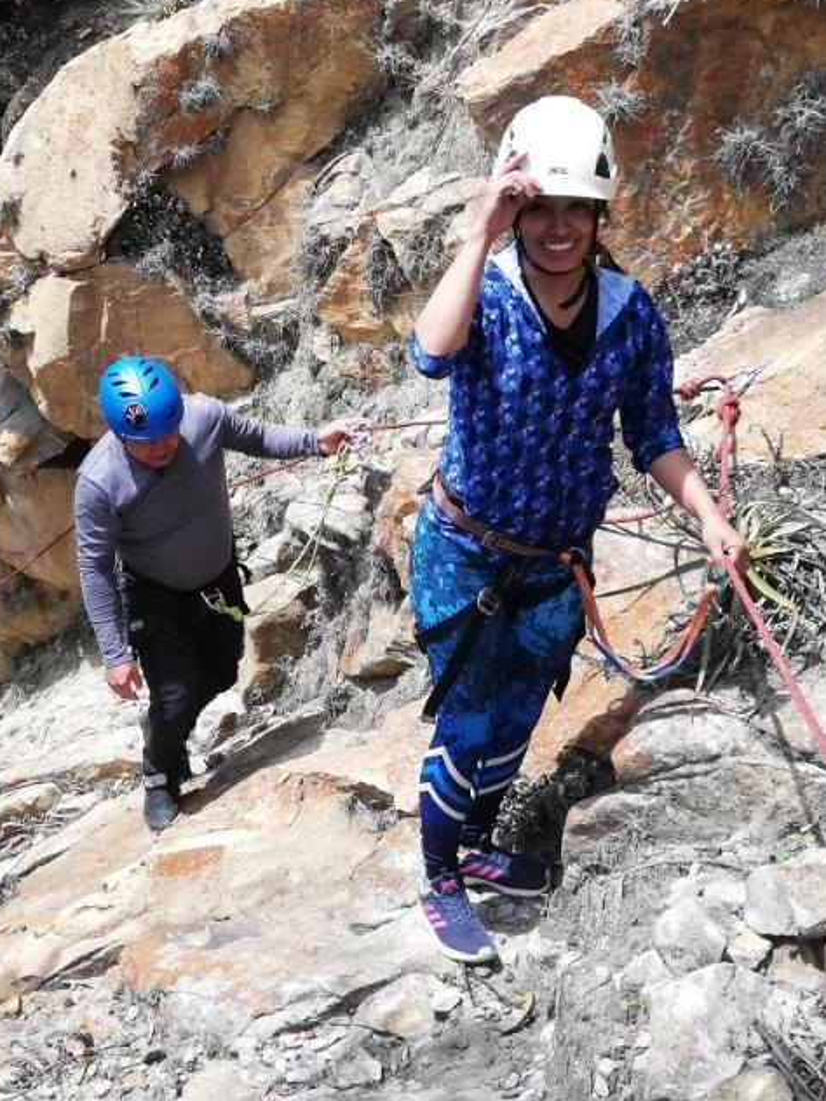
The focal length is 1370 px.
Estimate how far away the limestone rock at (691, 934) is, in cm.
317.6
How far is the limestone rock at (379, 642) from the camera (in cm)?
552.7
